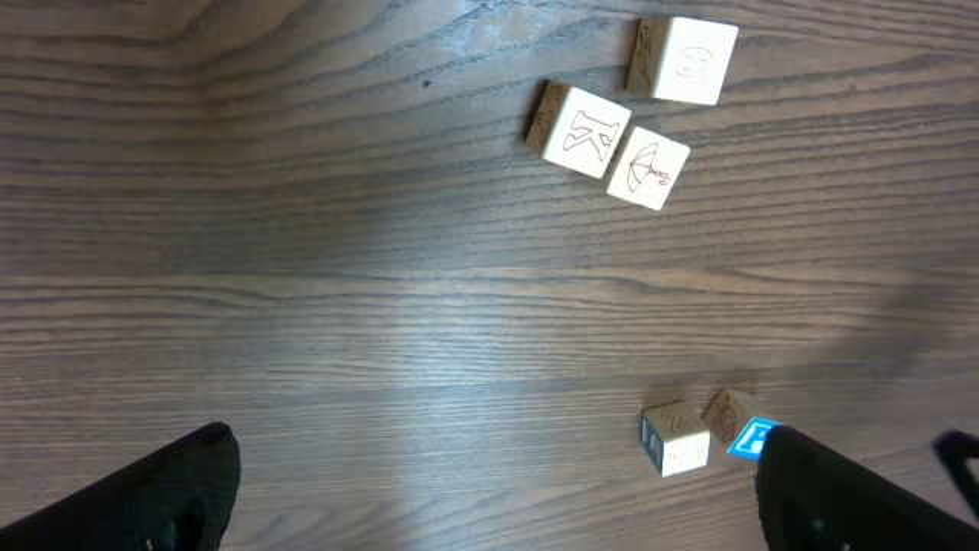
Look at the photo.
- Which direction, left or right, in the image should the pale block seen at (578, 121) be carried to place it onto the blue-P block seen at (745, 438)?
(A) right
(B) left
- A
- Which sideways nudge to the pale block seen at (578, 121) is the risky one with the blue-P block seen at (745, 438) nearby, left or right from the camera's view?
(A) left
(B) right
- B
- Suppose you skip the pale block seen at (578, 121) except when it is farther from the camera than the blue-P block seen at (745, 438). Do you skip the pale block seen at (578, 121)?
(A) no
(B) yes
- B
